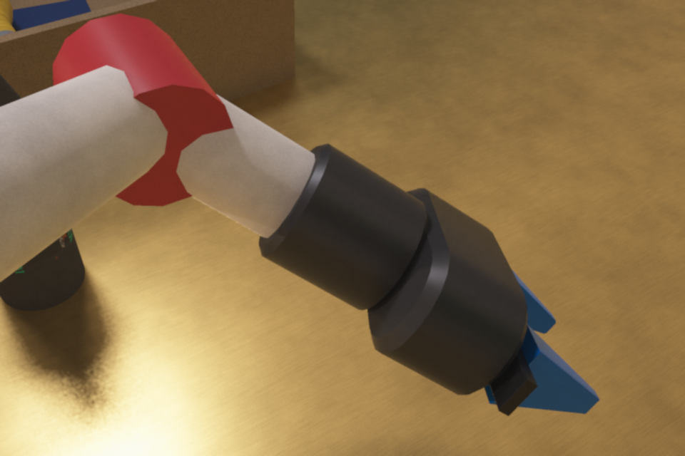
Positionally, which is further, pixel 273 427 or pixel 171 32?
pixel 171 32

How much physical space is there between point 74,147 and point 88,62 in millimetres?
72

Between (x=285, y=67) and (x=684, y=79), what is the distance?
42.9 cm

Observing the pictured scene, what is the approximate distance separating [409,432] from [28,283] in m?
0.270

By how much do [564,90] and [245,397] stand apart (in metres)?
0.473

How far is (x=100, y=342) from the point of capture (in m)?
0.462

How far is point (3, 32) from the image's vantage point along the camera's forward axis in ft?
2.137

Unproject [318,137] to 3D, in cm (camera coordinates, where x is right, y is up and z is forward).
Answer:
(-2.2, 8.4, 63.5)

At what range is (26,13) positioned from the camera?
766mm

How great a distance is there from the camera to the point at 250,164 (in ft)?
0.879

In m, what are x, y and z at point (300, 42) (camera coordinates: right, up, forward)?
(-0.046, 0.207, 0.759)

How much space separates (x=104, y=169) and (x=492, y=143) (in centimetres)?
48.2

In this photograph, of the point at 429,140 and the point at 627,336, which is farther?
the point at 429,140

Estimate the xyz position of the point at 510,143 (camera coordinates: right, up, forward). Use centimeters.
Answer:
(15.8, 7.9, 64.0)

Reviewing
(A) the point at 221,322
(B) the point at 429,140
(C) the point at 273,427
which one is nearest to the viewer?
(C) the point at 273,427

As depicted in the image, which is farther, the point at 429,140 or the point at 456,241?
the point at 429,140

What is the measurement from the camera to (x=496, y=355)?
0.883 feet

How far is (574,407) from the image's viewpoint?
30.2 cm

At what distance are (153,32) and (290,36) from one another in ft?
1.350

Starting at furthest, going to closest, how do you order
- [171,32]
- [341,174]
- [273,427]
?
[171,32] → [273,427] → [341,174]

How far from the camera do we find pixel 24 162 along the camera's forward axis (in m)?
0.180

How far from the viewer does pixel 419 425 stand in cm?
42.6

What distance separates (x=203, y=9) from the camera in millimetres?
593
